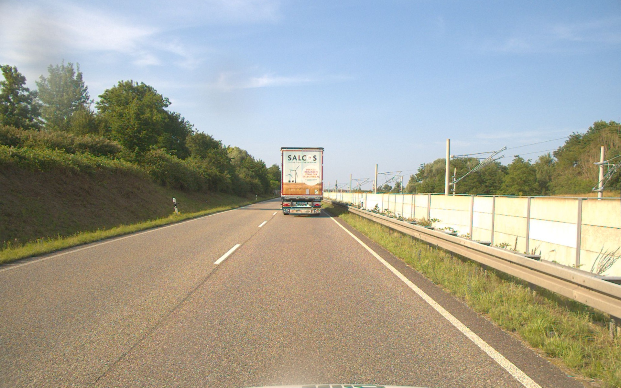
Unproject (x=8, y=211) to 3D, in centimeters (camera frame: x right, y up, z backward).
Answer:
(-1004, -65, -1707)

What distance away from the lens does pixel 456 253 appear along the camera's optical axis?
1126 cm

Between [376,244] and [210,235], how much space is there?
5775mm

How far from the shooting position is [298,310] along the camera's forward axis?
21.9 feet

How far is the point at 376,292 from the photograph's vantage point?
316 inches

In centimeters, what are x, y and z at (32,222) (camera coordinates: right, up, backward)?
(-960, -102, -1769)

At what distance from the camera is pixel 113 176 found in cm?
3277

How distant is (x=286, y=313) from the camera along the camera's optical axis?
21.6ft

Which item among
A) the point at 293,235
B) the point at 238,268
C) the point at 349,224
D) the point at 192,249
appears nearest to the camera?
the point at 238,268

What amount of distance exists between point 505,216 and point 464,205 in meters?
6.62

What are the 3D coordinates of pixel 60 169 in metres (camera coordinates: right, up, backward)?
(-12.36, 0.98, -25.36)

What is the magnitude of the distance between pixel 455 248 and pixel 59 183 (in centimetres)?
1993

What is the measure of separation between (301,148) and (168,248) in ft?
59.7

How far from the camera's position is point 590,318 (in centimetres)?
624

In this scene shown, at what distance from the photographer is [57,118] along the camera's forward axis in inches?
2626

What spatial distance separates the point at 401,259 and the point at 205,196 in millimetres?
46715

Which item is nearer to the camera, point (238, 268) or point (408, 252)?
point (238, 268)

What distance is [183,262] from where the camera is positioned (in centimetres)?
1100

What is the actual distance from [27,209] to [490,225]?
25.5m

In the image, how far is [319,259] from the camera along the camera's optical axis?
11607 millimetres

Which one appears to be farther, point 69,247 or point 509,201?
point 509,201

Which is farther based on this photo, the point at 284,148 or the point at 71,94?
the point at 71,94

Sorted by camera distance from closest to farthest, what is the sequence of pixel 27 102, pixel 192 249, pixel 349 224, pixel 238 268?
pixel 238 268 < pixel 192 249 < pixel 349 224 < pixel 27 102
